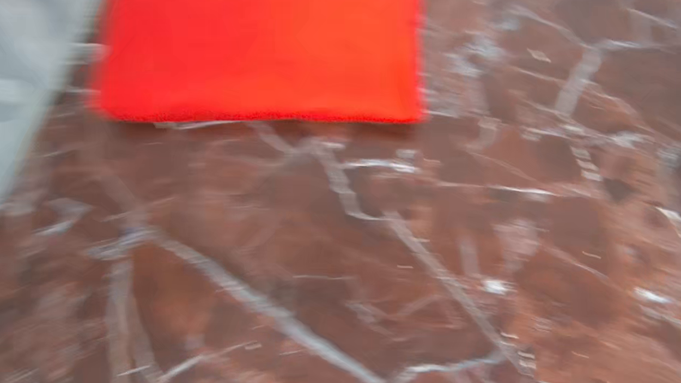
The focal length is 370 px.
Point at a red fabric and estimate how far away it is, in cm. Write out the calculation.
Position in the image: (263, 19)
Endpoints: (108, 17), (418, 18)
Apparent span = sqrt((418 - 108)**2 + (18 - 17)**2) = 310 px
True span ~ 25.4 cm
Distance = focal length * true span / apparent span = 370 * 25.4 / 310 = 30.3 cm
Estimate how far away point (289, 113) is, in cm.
28.5
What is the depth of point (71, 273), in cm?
25.8
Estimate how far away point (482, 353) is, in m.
0.250
